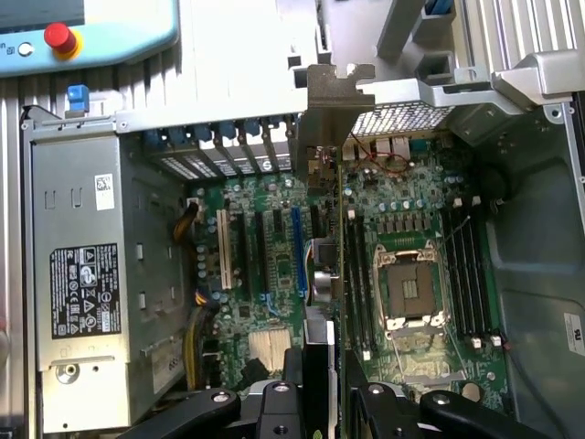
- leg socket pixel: not found
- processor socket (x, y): <407, 292>
